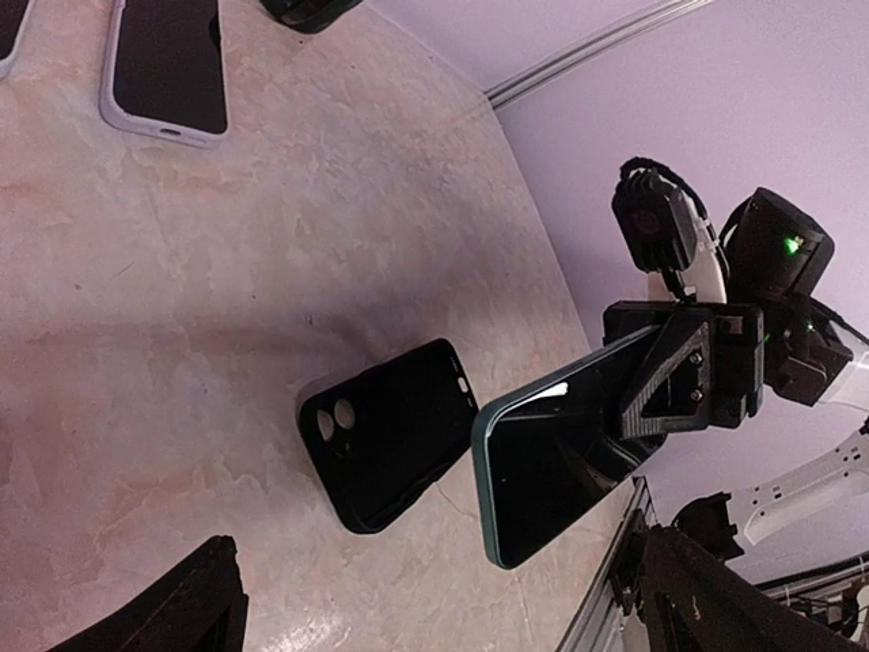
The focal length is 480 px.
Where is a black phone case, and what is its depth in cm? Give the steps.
Pixel: (414, 406)
Opposite edges: (367, 372), (423, 491)
Apparent size = √((423 - 367)² + (491 - 372)²) = 132 px
Actual size ≈ 7.6 cm
Depth = focal length × actual size / apparent size = 480 × 7.6 / 132 = 27.6 cm
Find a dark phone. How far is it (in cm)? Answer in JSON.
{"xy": [167, 80], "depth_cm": 20.0}
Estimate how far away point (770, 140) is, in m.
0.604
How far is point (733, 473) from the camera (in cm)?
66.1
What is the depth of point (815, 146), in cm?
56.3
